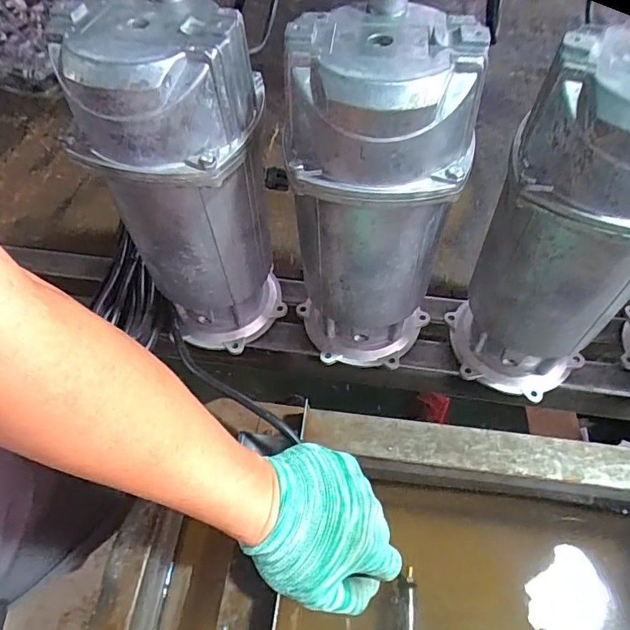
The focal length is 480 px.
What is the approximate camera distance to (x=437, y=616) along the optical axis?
51.5 centimetres

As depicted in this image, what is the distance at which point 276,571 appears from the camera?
1.104ft

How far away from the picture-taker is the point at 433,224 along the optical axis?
1.154ft

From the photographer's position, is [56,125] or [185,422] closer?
[185,422]

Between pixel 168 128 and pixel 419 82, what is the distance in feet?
0.504

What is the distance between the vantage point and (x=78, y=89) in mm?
292

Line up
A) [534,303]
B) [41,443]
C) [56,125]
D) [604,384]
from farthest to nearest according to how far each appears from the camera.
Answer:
[56,125] → [604,384] → [534,303] → [41,443]

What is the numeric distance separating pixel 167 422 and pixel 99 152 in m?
0.198

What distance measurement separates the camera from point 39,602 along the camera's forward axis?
109.1cm

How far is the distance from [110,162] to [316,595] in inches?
13.09

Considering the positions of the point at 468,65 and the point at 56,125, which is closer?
the point at 468,65

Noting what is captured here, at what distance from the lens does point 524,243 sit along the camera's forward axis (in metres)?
0.341

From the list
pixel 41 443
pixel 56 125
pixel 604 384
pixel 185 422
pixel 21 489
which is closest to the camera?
pixel 41 443

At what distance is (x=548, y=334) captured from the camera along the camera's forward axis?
0.393 meters

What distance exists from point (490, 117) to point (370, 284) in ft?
1.767

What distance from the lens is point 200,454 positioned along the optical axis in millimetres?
279

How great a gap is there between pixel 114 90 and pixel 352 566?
1.127 feet

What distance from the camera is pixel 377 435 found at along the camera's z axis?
1.508 feet

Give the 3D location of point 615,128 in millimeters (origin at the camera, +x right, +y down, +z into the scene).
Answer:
(159, -98, 252)

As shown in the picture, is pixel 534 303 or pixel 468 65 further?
pixel 534 303

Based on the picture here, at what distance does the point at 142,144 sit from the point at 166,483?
20.8cm

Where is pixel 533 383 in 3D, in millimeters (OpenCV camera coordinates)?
(217, 68, 467)

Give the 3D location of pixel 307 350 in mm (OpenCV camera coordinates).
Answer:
(-8, 39, 515)
